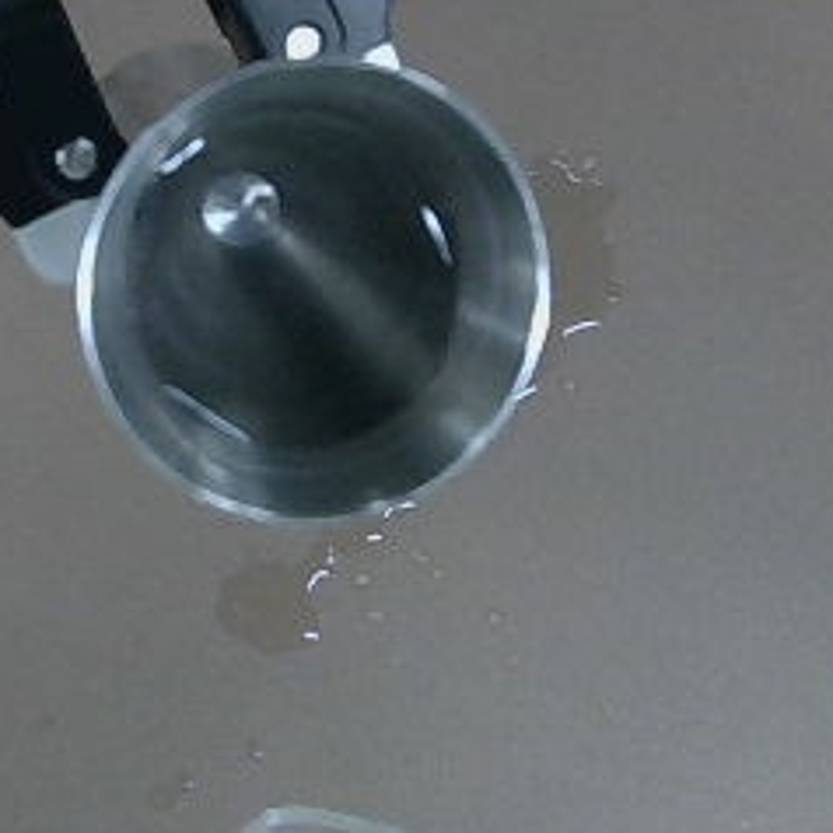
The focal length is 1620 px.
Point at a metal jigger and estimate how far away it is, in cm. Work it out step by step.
Pixel: (316, 278)
Opposite edges: (78, 292), (547, 292)
Apparent size = 547 − 78 = 469 px
Physical size ≈ 4.9 cm
Distance from the camera = focal length × physical size ÷ apparent size = 1620 × 4.9 ÷ 469 = 16.9 cm
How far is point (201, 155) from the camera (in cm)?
18.2
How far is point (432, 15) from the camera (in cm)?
37.1
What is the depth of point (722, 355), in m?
0.371
